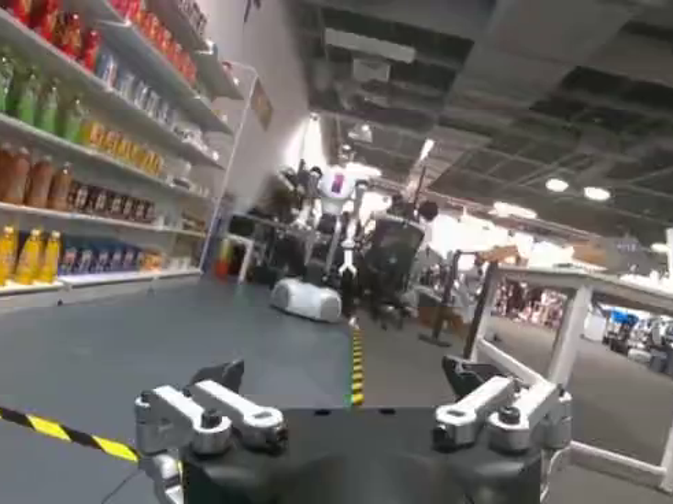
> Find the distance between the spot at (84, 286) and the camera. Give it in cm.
252 centimeters
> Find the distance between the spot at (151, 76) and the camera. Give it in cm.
287 centimeters
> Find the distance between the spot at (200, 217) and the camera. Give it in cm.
455 centimeters
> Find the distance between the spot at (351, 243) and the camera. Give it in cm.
445 centimeters
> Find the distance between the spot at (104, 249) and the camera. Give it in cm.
280 centimeters
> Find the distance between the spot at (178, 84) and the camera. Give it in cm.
298 centimeters
